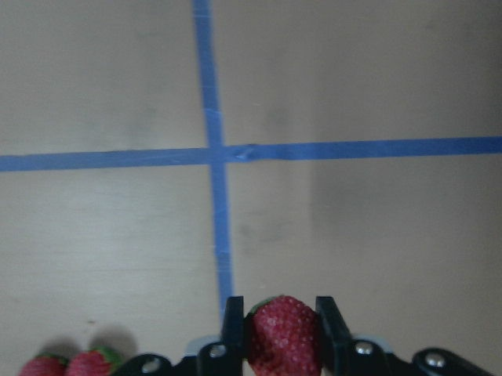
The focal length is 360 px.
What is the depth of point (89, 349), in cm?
24.7
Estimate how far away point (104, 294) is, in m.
0.237
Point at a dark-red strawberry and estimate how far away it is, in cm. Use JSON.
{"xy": [283, 325], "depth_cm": 13.1}
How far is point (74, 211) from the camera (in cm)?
22.6
